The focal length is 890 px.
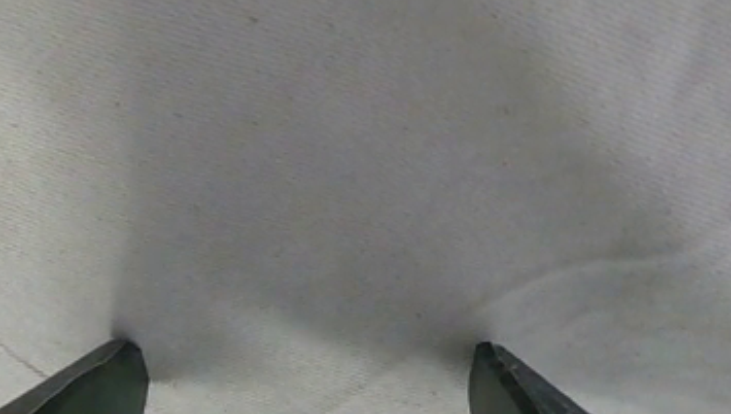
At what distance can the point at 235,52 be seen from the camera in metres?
0.12

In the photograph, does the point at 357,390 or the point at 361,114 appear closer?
the point at 361,114

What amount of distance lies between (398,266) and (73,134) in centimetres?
5.3

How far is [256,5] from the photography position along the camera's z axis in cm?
11.8

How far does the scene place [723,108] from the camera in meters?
0.13

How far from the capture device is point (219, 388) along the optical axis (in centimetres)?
15.2

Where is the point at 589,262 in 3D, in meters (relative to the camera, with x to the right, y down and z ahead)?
(0.035, 0.009, 0.142)

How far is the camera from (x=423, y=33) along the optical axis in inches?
4.77

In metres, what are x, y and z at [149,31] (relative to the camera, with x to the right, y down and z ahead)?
(-0.029, -0.023, 0.120)

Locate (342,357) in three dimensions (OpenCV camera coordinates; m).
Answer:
(-0.004, 0.025, 0.149)

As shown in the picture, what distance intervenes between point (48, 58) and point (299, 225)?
43 mm

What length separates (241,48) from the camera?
0.12m

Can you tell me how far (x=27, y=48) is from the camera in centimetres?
12.0

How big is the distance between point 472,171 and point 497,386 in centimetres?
3.1

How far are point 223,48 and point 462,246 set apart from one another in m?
0.05

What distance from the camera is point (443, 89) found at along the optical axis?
126 millimetres

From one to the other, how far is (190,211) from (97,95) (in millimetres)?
22

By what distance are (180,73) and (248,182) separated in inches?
0.75

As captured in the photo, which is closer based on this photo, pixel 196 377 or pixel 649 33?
pixel 649 33

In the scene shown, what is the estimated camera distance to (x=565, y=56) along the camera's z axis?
0.12 m

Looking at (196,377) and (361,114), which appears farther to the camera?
(196,377)
